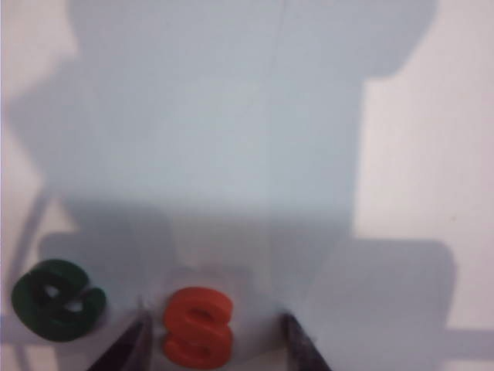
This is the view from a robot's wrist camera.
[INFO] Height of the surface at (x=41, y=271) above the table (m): 0.000
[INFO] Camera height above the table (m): 0.090
